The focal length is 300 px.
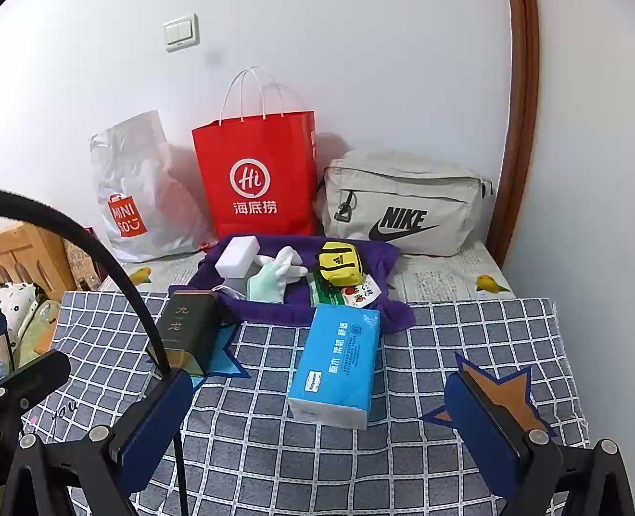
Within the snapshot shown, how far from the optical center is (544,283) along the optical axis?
0.539 meters

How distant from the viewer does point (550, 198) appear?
0.508m

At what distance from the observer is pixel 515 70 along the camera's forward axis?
48.8cm

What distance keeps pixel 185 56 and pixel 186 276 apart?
0.526 metres

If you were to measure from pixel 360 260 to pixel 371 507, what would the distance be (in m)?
0.395

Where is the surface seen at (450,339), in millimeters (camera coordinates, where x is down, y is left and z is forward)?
(120, -203, 406)

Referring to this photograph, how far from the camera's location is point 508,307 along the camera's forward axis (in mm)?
420

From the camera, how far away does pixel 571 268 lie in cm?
44.4

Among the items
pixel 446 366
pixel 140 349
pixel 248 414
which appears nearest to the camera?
pixel 248 414

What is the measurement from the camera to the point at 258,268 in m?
0.542

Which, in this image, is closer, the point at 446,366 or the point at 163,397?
the point at 163,397

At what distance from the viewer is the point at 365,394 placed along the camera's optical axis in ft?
0.949

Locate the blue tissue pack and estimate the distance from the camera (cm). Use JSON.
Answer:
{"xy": [337, 368], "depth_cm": 31.5}

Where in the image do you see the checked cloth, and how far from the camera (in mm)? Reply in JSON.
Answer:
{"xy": [313, 488], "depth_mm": 247}

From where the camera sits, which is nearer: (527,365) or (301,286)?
(527,365)

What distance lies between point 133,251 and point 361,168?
0.540 meters

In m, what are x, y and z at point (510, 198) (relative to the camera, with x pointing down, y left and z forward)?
(-0.170, -0.505, 0.652)

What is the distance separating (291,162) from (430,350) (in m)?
0.410

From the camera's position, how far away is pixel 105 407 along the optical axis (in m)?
0.310
